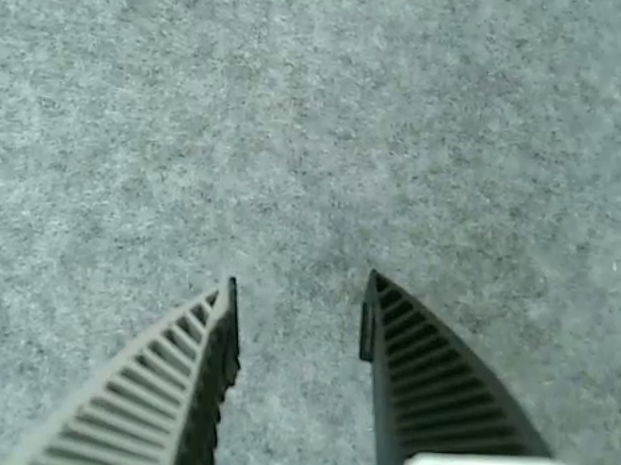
How far from the camera would you say the point at (x=132, y=461) is? 82 millimetres
Please determine how far apart the point at (x=313, y=385) and the point at (x=419, y=436) are. 101 millimetres
How far does the camera sit from the point at (x=513, y=225)? 207 millimetres
the depth at the point at (x=321, y=456)? 188 millimetres
What's the camera's distance to the point at (x=420, y=130)? 203 millimetres
What is the true 3D distance from the point at (x=420, y=130) to the point at (x=513, y=225)? 45 millimetres
Guess how far the point at (x=350, y=366) is from the lens. 192 millimetres
Which has the lower depth value, the point at (x=419, y=436) or the point at (x=313, y=385)? The point at (x=419, y=436)
